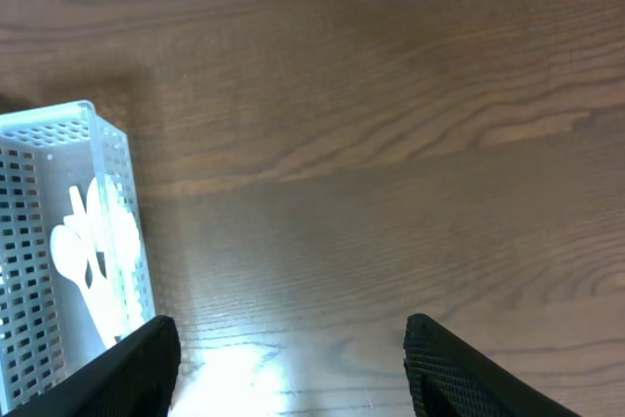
[request] Relative to the gripper, how far over to the left or right is the white container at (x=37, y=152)?
[reply] 10.8 in left
[request] How far from the camera would you say the white container is?
[reply] approx. 16.1 in
